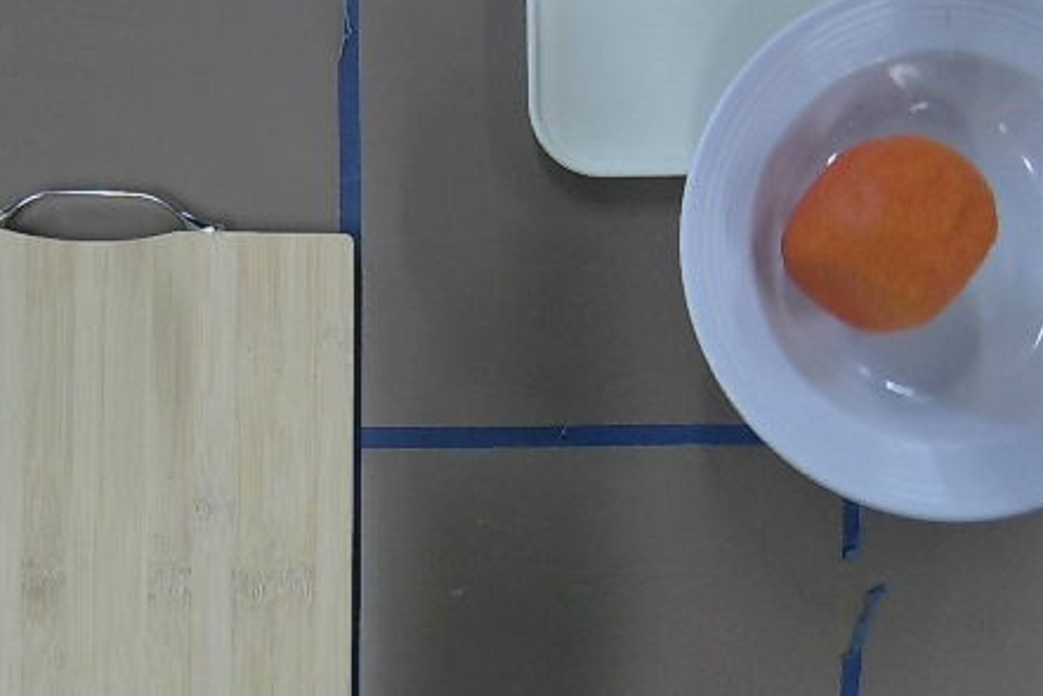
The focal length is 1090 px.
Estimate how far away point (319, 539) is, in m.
0.504
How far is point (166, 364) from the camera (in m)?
0.500
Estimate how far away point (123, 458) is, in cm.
50.1
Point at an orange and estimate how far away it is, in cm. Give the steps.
Position in the image: (890, 230)
Edge pixels: (819, 177), (964, 286)
Size in the image = √((964 - 819)² + (286 - 177)²) = 181 px
Physical size ≈ 7.3 cm
Distance = focal length × physical size / size in the image = 1090 × 7.3 / 181 = 44.0 cm
